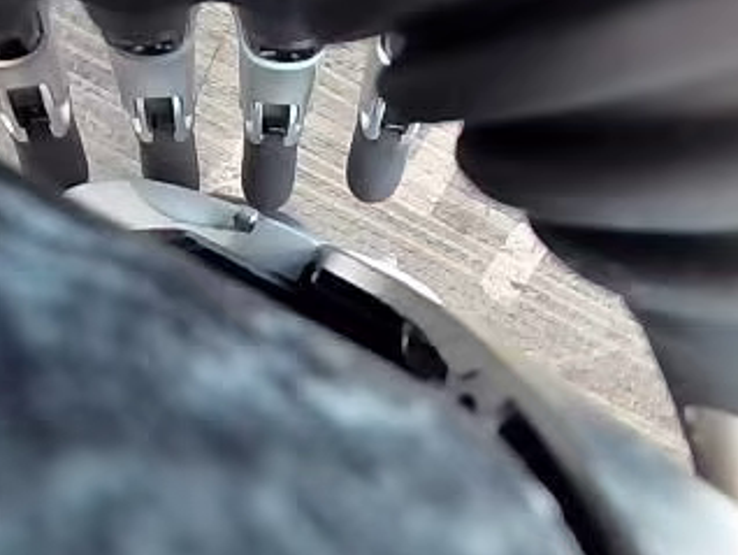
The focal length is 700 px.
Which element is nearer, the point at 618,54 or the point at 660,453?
the point at 618,54

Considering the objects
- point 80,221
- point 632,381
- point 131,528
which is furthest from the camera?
point 632,381

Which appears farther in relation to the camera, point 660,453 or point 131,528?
point 660,453

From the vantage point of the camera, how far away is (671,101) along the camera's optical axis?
0.223 ft

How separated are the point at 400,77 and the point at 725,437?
7.0 centimetres

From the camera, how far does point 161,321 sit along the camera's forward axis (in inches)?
2.37

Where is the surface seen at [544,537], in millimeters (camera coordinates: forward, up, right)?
(63, -22, 15)

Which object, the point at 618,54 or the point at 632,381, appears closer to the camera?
the point at 618,54

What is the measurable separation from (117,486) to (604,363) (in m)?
0.80

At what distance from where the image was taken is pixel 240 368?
0.06 metres

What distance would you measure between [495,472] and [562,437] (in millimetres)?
10

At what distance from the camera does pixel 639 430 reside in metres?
0.82

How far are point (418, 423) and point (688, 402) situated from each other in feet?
0.18

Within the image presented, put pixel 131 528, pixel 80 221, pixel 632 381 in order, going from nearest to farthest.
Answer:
pixel 131 528
pixel 80 221
pixel 632 381

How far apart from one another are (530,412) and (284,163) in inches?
5.18

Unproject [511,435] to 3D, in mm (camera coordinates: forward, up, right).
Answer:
(76, -17, 15)

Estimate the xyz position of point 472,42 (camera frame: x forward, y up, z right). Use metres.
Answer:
(0.066, 0.022, 0.010)

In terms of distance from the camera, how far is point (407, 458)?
62 mm

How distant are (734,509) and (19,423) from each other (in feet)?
0.23

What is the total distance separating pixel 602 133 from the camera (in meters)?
0.07

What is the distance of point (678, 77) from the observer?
6.3cm

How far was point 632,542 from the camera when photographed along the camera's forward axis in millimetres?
63

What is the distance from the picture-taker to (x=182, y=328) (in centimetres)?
6.1
